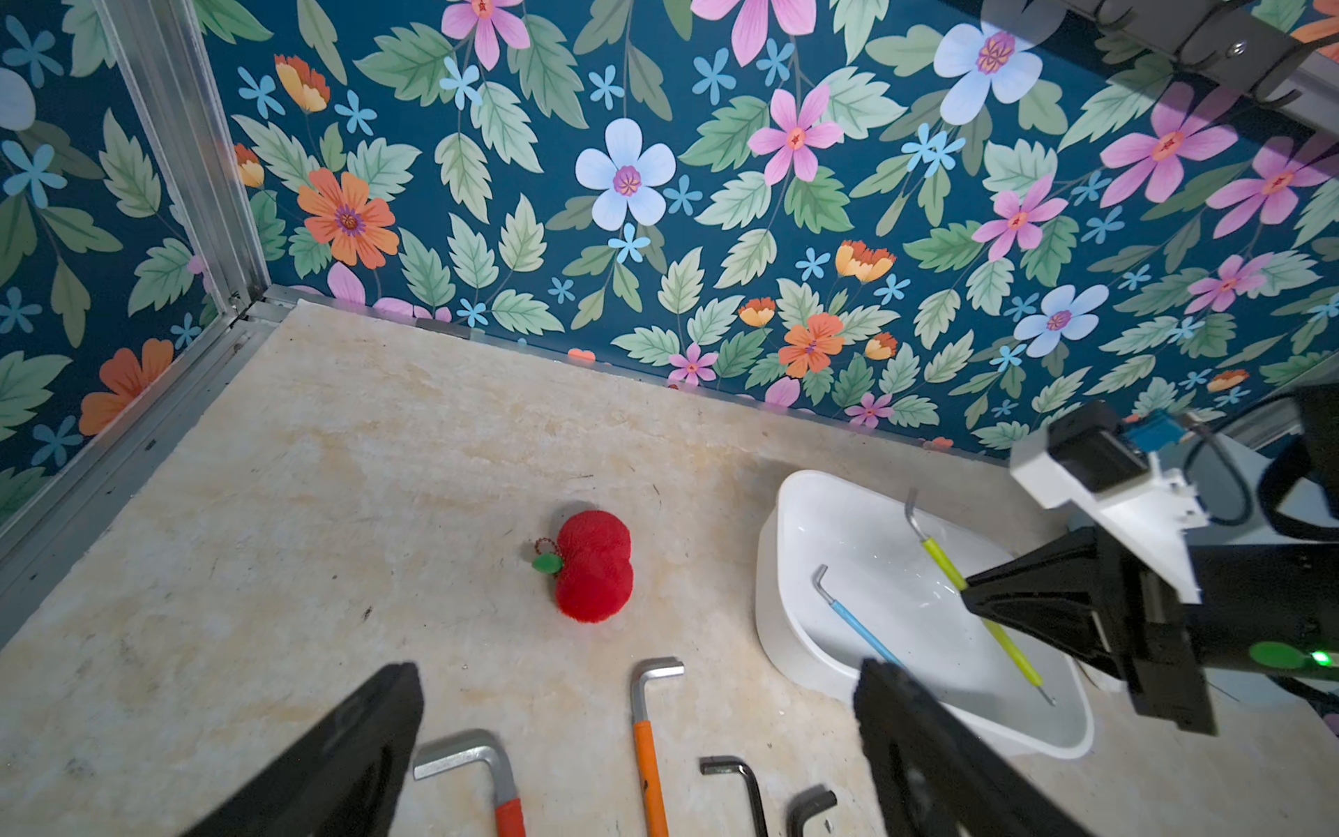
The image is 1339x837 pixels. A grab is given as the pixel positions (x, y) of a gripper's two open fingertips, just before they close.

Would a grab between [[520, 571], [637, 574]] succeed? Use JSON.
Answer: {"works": true}

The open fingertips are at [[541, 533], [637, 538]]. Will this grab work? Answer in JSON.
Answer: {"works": true}

